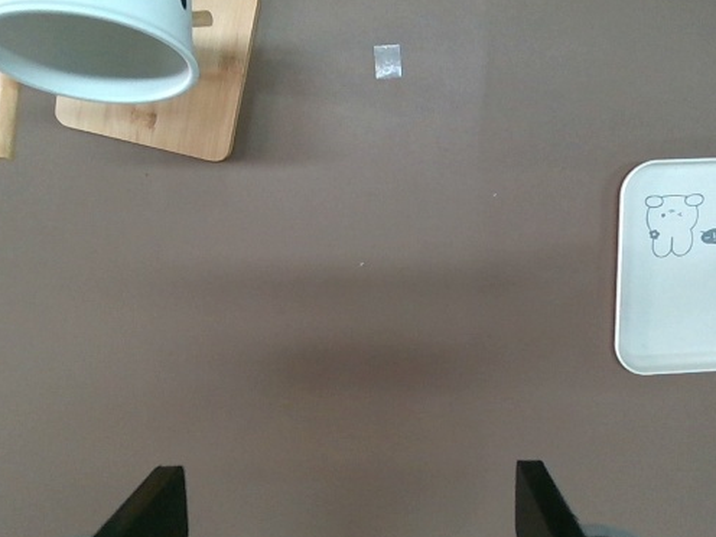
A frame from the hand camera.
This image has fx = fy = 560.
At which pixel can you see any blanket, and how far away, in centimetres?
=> No blanket in view, so I can't say.
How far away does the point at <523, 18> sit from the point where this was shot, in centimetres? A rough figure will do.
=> Roughly 51 cm
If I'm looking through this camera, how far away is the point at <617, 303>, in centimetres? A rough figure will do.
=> Roughly 55 cm
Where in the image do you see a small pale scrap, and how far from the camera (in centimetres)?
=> <390, 61>, 52 cm
